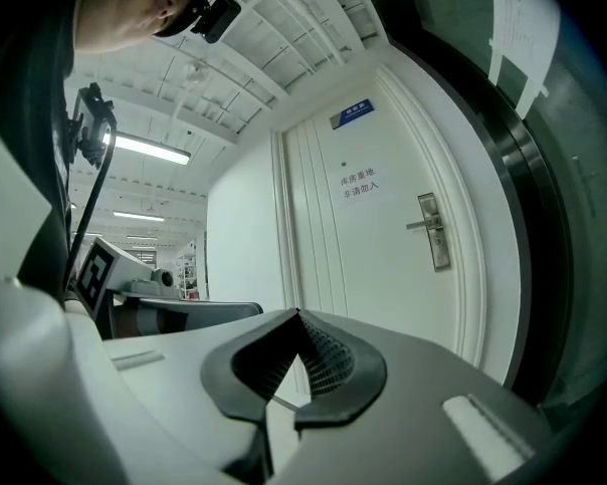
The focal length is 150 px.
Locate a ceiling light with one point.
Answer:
[150, 148]

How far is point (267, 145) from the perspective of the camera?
4.084 feet

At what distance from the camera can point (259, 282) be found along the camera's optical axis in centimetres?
113.2

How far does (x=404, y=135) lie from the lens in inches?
23.15

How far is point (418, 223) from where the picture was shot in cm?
56.0

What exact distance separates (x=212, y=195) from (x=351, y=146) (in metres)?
2.12

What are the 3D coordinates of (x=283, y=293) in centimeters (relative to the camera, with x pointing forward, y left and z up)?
(93.9, 12.4, -32.8)

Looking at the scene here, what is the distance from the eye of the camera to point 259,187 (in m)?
1.24

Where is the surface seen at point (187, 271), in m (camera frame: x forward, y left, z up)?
(2.857, 2.573, -0.672)

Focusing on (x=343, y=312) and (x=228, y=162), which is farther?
(x=228, y=162)

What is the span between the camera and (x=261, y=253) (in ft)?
3.75

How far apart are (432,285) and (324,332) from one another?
684 millimetres

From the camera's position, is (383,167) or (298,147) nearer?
(383,167)

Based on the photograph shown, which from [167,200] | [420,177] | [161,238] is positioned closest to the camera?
[420,177]

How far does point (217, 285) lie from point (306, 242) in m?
1.39

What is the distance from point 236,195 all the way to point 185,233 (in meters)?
2.76

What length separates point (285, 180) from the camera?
106.0cm

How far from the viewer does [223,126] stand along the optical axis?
1.58 meters
